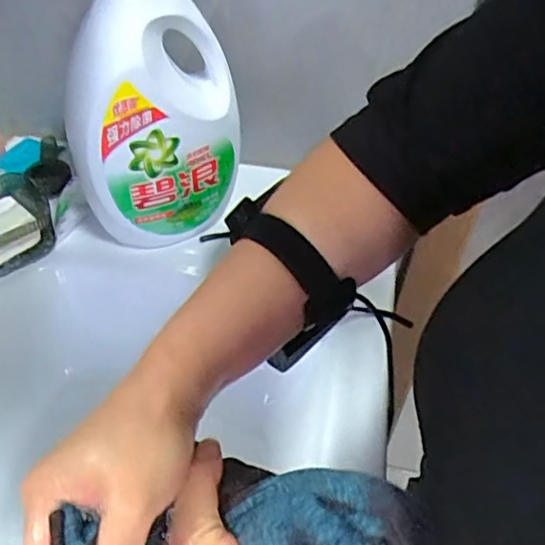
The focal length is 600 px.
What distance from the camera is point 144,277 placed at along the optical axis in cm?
66.5

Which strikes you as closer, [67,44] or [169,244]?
[169,244]

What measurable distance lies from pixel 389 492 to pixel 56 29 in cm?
65.5

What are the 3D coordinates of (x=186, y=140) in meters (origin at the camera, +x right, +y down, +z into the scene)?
(-0.083, -0.127, 0.570)

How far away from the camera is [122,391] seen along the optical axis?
1.013 feet

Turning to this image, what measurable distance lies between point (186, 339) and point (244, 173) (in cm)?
44.2

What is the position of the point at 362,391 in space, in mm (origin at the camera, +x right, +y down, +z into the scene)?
(80, 108, 553)

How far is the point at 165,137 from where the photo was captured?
0.555m

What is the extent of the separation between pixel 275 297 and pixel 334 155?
0.297 feet

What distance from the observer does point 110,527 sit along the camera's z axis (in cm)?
27.1

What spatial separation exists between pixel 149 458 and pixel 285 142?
0.553 metres

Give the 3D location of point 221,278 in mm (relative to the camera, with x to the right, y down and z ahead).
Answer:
(-29, 3, 341)

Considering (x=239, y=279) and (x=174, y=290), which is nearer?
(x=239, y=279)

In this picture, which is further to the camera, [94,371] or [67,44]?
[67,44]

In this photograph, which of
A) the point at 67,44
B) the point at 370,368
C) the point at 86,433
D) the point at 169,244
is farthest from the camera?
the point at 67,44

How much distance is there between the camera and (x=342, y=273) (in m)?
0.360

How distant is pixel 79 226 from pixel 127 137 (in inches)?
6.37

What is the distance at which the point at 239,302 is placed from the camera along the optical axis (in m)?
0.331

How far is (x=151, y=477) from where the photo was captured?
0.925ft

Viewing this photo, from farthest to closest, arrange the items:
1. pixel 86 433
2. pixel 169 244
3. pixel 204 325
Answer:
pixel 169 244
pixel 204 325
pixel 86 433

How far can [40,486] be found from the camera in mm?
288

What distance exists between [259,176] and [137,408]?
484mm

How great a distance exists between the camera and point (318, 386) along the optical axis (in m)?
0.567
